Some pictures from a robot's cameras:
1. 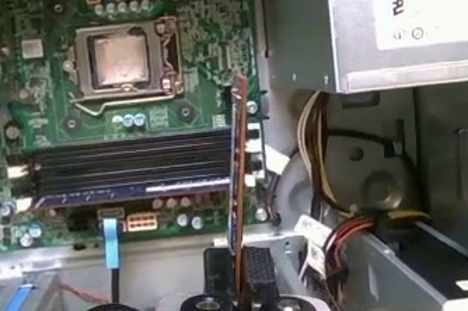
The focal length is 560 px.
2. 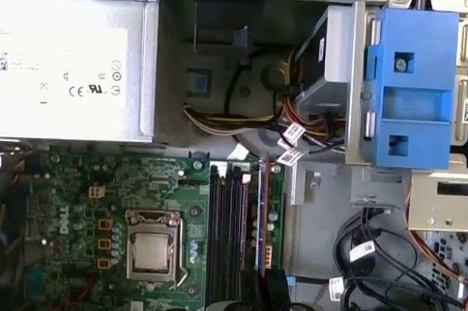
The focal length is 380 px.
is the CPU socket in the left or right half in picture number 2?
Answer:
Left
